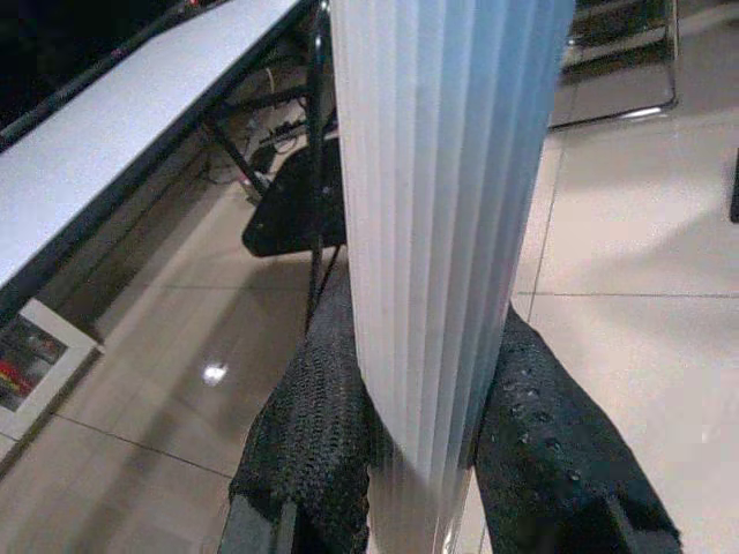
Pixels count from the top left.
depth of the spot at [74, 377]
Answer in a sentence.
I'd say 57.4 in.

Can you tell how far the spot at [605, 424] is from the camera? Tell me briefly.
Close to 2.6 in.

What's the front-to-back distance from the spot at [517, 428] to the spot at [102, 204], relative to the camera? Tell me briefly.
Just about 18.6 in.

The spot at [553, 404] or the spot at [315, 223], which one's closer? Answer in a sentence.
That's the spot at [553, 404].

